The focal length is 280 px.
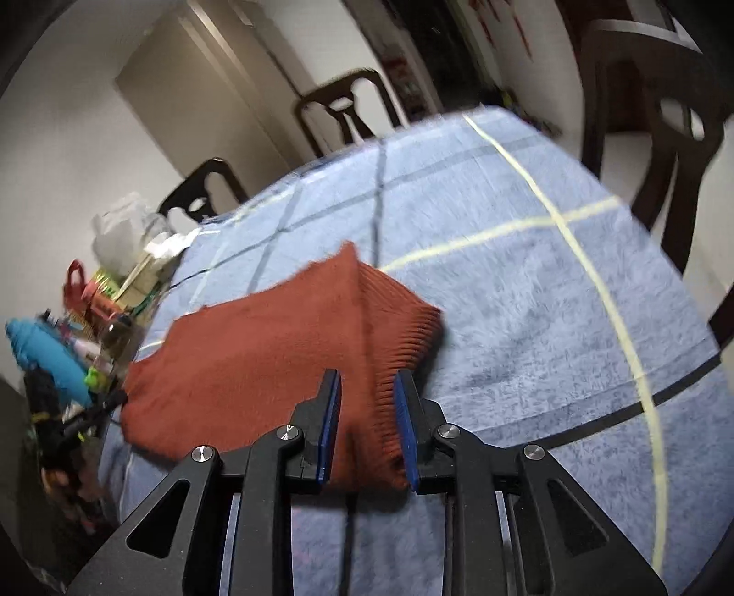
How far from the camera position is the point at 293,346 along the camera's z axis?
20.4 centimetres

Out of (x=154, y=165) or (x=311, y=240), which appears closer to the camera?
(x=311, y=240)

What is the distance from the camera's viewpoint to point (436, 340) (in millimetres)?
180

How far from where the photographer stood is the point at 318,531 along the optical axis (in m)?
0.130

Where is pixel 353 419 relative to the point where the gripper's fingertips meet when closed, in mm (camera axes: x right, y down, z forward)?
(-7, 19, 6)

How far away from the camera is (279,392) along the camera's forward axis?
18.6 cm

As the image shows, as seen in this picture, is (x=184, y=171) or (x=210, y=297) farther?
(x=184, y=171)

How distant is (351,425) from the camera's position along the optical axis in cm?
13.3

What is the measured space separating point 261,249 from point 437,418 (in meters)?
0.393

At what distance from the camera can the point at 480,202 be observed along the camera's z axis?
0.244 meters

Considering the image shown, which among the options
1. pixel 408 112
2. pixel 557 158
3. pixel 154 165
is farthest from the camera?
pixel 408 112

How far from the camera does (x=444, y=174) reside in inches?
12.13

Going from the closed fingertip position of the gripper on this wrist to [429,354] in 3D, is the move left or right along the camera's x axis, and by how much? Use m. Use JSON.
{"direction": "right", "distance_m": 0.040}

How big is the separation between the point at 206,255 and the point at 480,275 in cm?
54.8

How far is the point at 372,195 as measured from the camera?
1.156ft

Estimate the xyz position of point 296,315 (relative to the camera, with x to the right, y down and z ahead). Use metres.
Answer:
(-0.059, 0.006, 0.239)

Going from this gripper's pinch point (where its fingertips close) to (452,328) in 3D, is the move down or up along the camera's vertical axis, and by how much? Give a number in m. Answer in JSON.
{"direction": "up", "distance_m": 0.024}

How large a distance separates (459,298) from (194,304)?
416 mm

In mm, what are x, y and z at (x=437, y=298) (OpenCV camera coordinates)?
(52, -8, 200)

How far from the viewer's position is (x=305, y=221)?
396 mm

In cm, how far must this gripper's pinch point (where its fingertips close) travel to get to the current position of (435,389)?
5.1

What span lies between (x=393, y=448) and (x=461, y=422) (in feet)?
0.140

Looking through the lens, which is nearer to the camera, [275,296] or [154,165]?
[275,296]

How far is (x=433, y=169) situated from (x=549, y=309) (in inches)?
10.01

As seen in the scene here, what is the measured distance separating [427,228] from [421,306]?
11.0 centimetres

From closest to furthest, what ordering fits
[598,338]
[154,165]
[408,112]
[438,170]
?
[598,338] < [438,170] < [154,165] < [408,112]

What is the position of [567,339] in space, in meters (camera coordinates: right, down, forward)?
(0.118, 0.017, 0.134)
